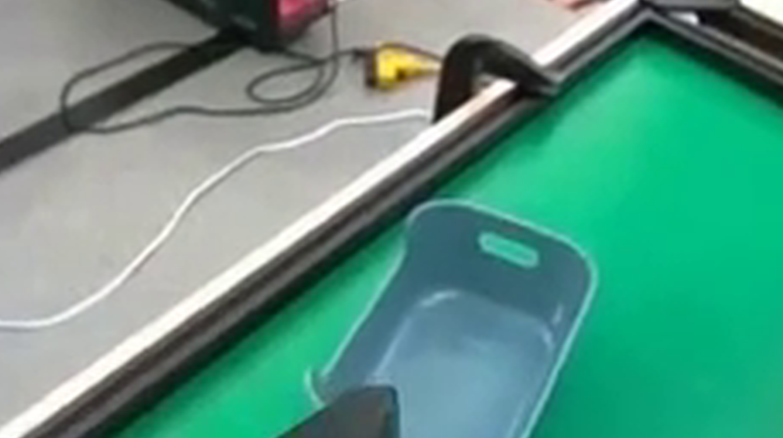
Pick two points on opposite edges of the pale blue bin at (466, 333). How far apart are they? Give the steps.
Real span: about 10.0 cm
Opposite edges: (371, 309), (543, 401)
Span in pixels = sqrt((543 - 371)^2 + (401 - 309)^2) = 195 px
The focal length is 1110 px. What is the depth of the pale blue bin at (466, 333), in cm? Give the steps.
Depth = focal length * real span / span in pixels = 1110 * 10.0 / 195 = 56.9 cm
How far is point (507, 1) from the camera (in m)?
2.398
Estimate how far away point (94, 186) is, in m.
1.828
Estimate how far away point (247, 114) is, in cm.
201.5
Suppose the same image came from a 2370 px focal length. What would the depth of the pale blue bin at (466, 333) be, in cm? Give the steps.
Depth = focal length * real span / span in pixels = 2370 * 10.0 / 195 = 121.5 cm
